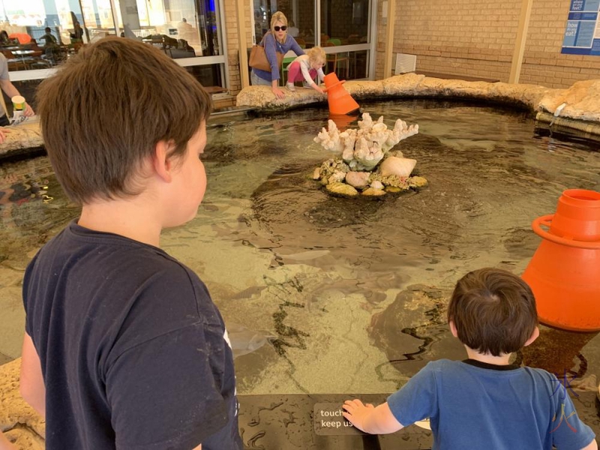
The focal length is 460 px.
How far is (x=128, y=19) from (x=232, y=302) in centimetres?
686

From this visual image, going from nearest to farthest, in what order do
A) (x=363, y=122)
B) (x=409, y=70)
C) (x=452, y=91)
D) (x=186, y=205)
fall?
1. (x=186, y=205)
2. (x=363, y=122)
3. (x=452, y=91)
4. (x=409, y=70)

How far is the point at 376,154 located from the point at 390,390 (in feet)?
8.84

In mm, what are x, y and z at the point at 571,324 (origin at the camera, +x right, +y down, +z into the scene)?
(1282, 469, 2174)

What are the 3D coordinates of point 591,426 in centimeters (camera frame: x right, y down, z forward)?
(103, 71, 163)

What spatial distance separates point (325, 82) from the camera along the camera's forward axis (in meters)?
6.65

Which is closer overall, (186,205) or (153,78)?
(153,78)

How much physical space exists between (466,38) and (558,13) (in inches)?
78.5

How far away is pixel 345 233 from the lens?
134 inches

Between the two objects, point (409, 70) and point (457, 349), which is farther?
point (409, 70)

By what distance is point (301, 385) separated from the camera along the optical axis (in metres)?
1.97

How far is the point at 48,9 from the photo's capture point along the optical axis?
7074 mm

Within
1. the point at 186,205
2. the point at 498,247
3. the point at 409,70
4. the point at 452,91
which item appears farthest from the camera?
the point at 409,70

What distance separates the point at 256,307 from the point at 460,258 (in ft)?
4.54

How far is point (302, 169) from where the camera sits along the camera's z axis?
4793 millimetres

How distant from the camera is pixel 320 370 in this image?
205 centimetres

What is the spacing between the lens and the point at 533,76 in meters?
9.19

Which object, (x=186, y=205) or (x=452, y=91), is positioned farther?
(x=452, y=91)

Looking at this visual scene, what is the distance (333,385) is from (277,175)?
2979mm

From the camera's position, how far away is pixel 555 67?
8.77 meters

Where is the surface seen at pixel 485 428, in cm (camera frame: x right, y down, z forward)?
(46, 50, 114)

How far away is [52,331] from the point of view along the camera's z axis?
76 cm

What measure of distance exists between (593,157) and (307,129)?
3.39m
